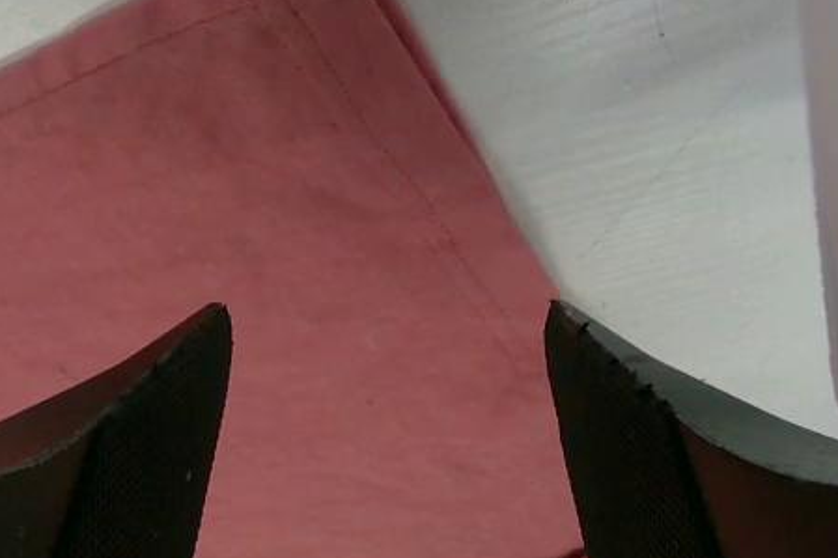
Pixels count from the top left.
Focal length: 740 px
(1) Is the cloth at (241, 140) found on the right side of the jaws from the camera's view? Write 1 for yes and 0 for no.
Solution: 0
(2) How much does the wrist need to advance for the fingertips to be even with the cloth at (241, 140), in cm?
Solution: 4.3
